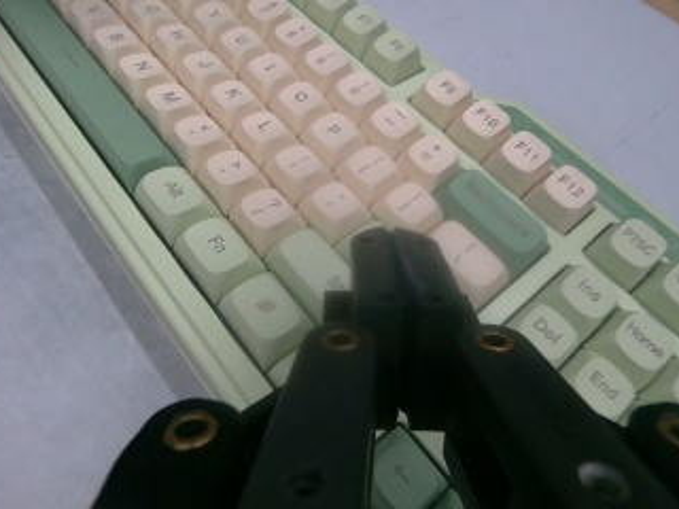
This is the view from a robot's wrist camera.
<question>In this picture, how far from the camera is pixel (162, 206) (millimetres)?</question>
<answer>around 134mm</answer>
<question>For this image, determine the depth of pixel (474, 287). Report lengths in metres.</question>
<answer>around 0.132m</answer>
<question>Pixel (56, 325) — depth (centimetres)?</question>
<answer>around 14.0cm</answer>
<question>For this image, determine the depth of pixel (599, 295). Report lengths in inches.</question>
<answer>around 5.2in</answer>
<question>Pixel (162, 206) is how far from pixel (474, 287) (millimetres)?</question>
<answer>around 93mm</answer>
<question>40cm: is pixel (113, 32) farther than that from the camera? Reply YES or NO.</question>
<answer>NO</answer>
